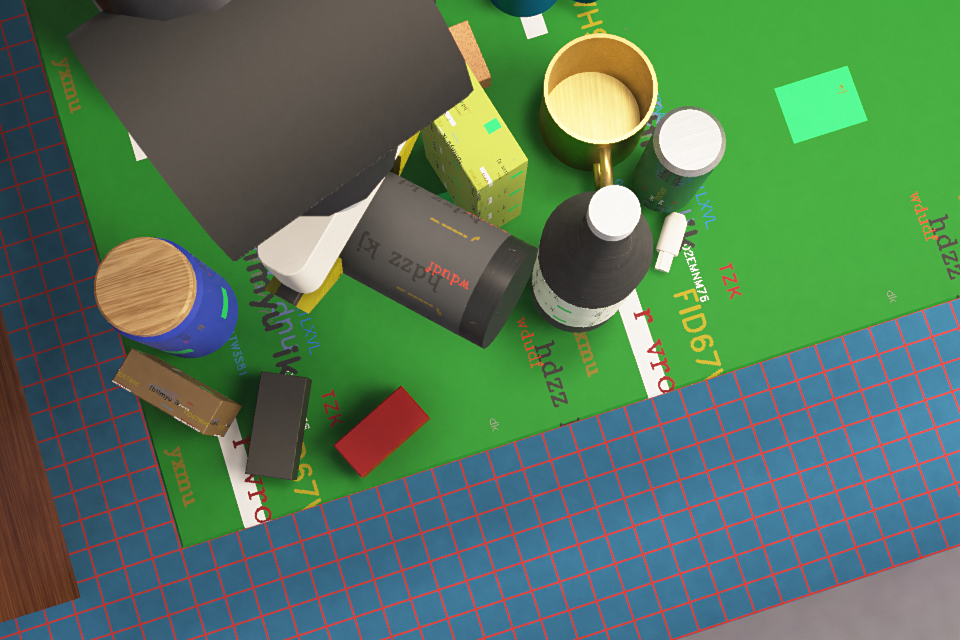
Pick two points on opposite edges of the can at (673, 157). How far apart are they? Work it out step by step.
Real span: about 4.9 cm
Endpoints: (647, 144), (708, 174)
Apparent span = sqrt((708 - 647)^2 + (174 - 144)^2) = 68 px
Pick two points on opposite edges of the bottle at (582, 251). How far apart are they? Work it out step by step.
Real span: about 7.4 cm
Endpoints: (546, 221), (631, 292)
Apparent span = sqrt((631 - 546)^2 + (292 - 221)^2) = 111 px
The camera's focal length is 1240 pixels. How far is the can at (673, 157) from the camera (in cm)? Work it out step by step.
Distance = focal length * real span / apparent span = 1240 * 4.9 / 68 = 89.4 cm
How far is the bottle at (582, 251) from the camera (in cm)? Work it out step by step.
Distance = focal length * real span / apparent span = 1240 * 7.4 / 111 = 82.7 cm
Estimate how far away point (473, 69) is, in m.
1.02
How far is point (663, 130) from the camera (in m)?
0.90
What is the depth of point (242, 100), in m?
0.43
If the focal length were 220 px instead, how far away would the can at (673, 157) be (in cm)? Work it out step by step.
Distance = focal length * real span / apparent span = 220 * 4.9 / 68 = 15.9 cm
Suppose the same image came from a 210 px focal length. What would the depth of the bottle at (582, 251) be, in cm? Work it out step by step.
Distance = focal length * real span / apparent span = 210 * 7.4 / 111 = 14.0 cm
